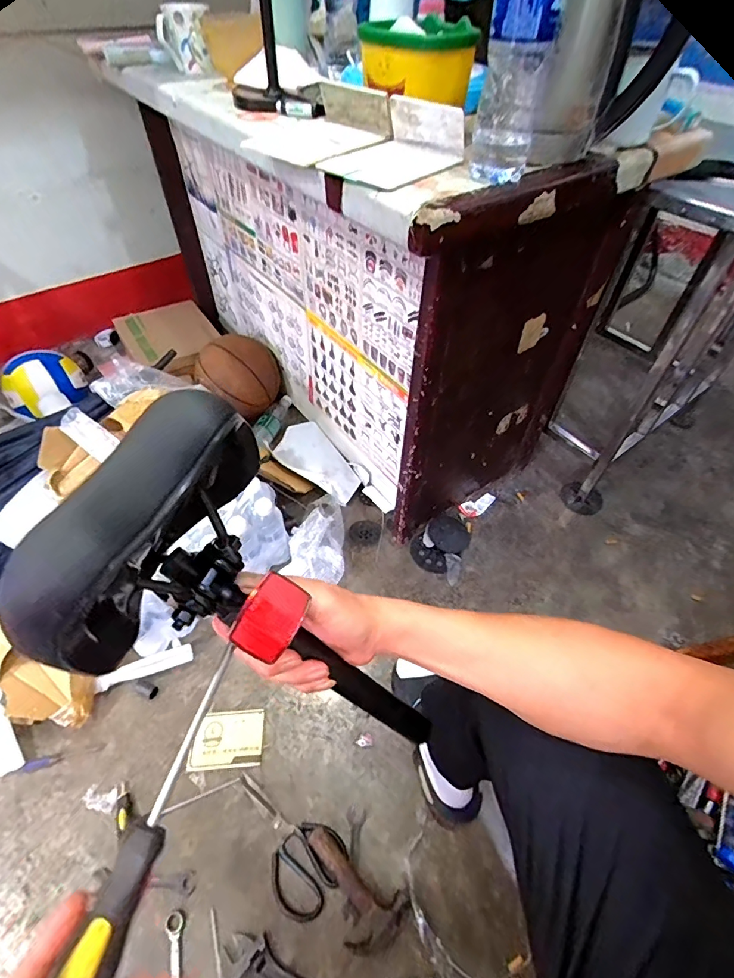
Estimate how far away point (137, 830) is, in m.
0.256
